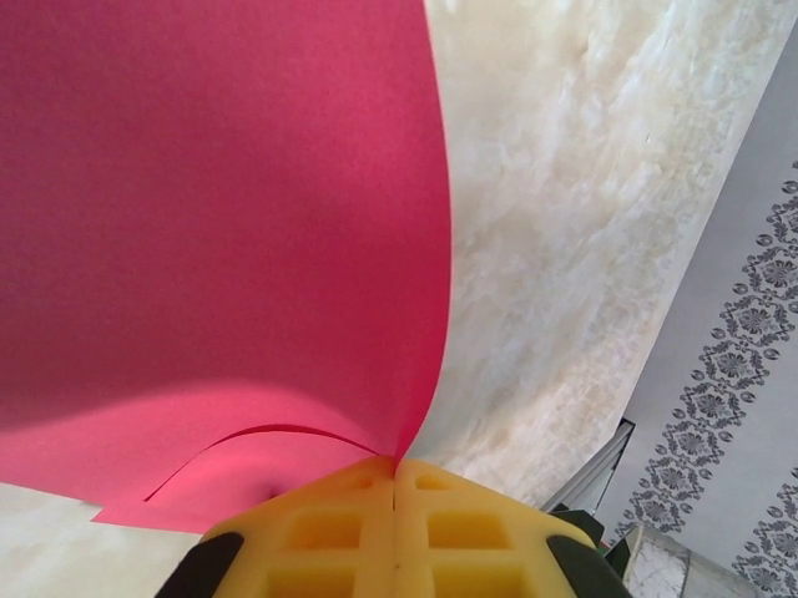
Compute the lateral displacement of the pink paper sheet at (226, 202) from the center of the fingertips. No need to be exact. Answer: 38 millimeters to the left.
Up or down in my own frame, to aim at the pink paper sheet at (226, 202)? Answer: Up.
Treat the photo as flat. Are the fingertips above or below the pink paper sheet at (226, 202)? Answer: Below.
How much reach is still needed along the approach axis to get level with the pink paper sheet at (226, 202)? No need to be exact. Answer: 38 millimeters.
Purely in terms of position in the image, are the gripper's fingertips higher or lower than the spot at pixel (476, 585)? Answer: Higher.
